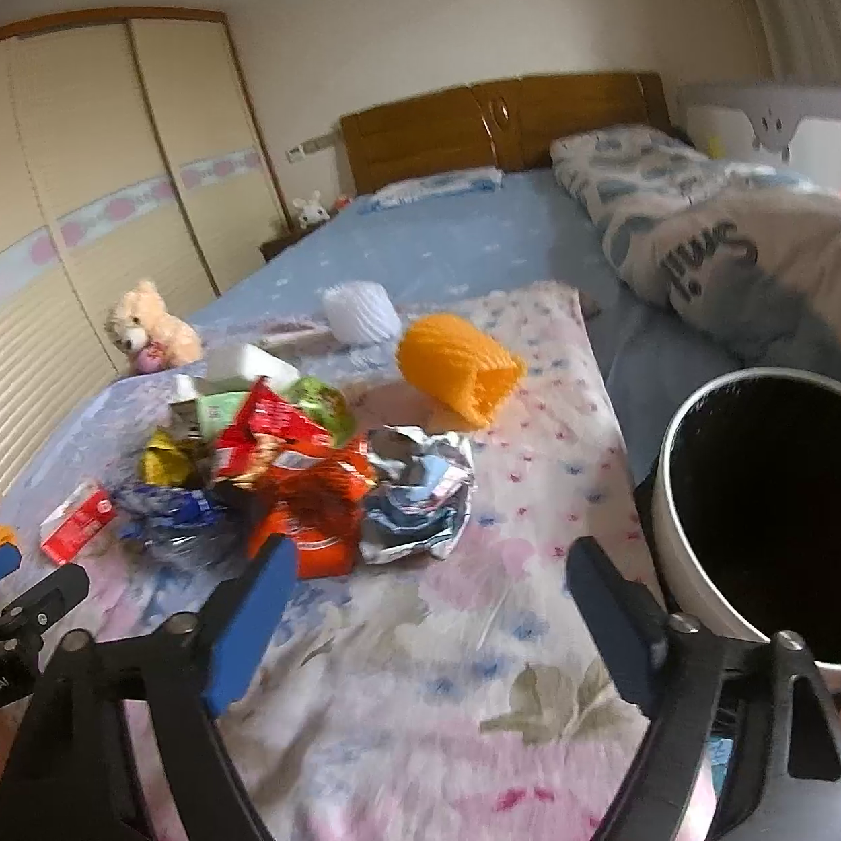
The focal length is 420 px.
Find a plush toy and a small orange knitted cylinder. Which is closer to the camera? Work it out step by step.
Plush toy: at (157, 341), depth ≈ 58.6 cm
Small orange knitted cylinder: at (445, 356), depth ≈ 25.3 cm
Comparison: 25.3 < 58.6
Answer: small orange knitted cylinder
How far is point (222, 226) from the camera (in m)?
1.879
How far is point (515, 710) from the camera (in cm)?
12.9
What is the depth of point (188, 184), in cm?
159.0
